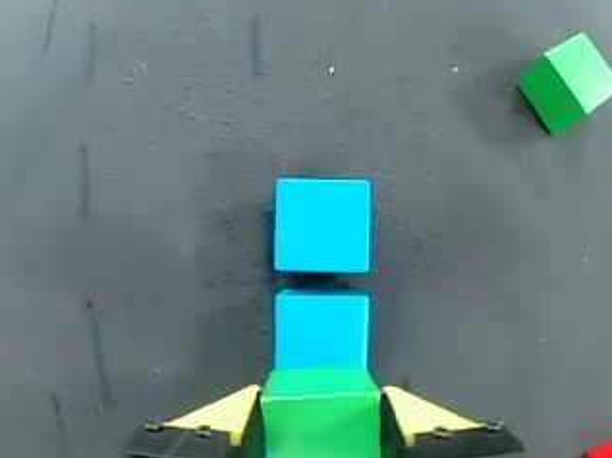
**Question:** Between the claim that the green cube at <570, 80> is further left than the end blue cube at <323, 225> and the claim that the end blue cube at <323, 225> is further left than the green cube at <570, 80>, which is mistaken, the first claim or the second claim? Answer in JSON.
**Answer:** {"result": "the first claim"}

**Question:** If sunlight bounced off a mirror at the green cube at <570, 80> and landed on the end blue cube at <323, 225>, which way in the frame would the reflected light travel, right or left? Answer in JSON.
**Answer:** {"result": "left"}

